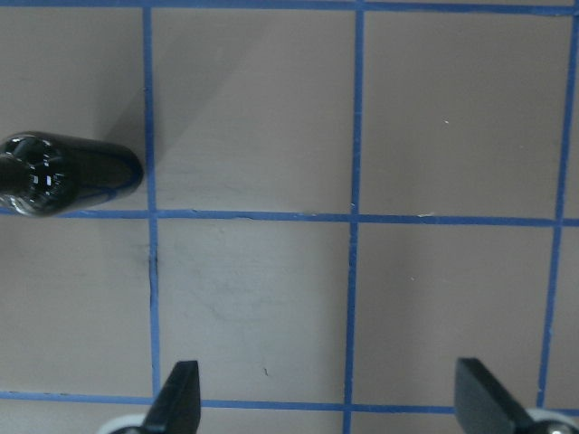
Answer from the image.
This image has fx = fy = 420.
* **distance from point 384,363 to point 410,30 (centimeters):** 39.6
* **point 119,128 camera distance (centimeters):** 49.0
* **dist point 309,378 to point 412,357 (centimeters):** 12.9
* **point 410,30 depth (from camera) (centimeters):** 47.0
